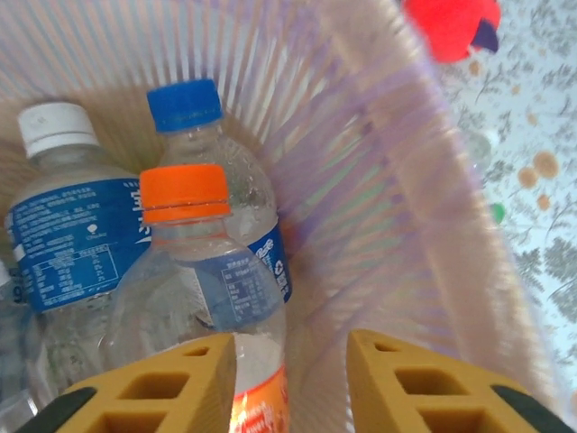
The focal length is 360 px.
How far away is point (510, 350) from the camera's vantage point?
0.081 meters

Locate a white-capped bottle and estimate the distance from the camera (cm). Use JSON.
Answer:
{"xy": [63, 216], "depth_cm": 14.3}

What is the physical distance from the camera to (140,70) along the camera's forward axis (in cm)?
15.0

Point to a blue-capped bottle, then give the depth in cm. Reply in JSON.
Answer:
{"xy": [204, 153], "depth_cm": 14.8}

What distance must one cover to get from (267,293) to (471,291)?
6.8 cm

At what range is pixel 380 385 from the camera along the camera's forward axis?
2.48 inches

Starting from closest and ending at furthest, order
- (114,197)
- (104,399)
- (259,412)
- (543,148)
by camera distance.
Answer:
(104,399) < (259,412) < (114,197) < (543,148)

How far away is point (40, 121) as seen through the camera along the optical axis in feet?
0.515

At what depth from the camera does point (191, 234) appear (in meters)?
0.122

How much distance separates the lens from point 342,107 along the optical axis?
10.8 cm

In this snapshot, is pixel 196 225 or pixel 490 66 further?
pixel 490 66

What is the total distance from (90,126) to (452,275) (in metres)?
0.169

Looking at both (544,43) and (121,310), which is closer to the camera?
(121,310)

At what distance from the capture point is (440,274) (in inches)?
3.66

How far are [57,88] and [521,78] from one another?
0.575m

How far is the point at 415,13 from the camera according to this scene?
39.3cm

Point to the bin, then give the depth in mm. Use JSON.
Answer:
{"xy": [388, 198], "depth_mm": 102}

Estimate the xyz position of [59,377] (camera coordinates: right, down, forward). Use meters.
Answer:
(-0.089, 0.064, 0.139)

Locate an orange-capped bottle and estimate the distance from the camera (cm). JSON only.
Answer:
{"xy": [194, 271], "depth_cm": 11.8}

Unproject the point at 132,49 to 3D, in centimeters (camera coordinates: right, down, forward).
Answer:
(-5.9, -6.5, 13.8)

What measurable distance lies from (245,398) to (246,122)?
0.109 m
